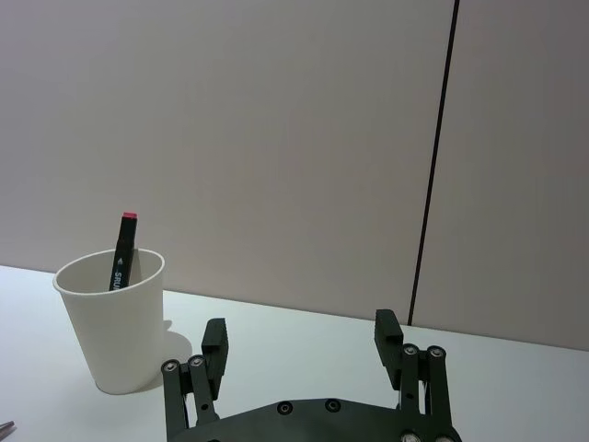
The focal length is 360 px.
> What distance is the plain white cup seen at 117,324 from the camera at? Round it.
30 cm
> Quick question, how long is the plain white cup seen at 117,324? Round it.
13 cm
